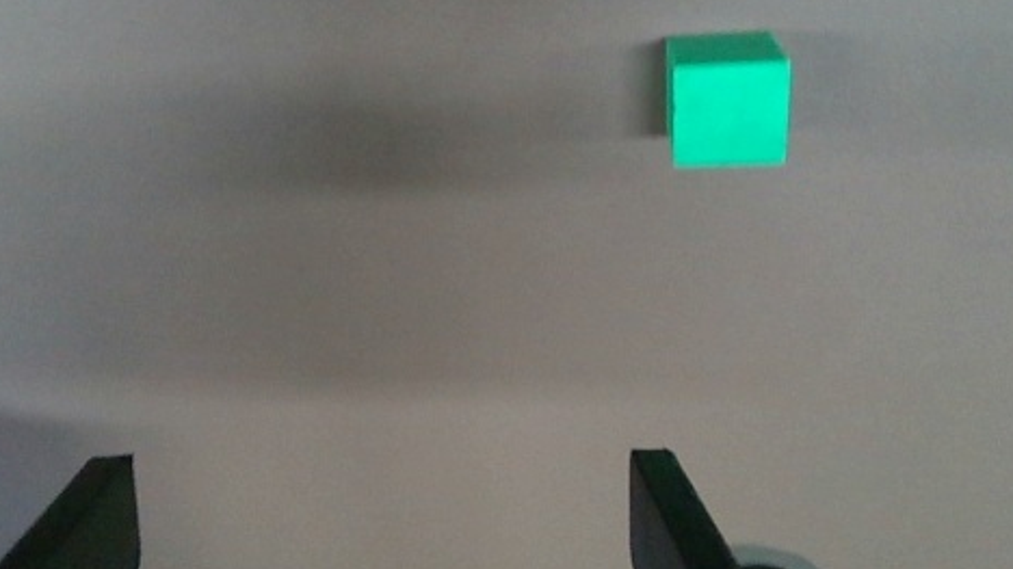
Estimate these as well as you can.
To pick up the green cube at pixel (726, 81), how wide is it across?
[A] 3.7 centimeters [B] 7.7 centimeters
A
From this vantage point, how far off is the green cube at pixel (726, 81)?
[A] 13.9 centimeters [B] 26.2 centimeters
B
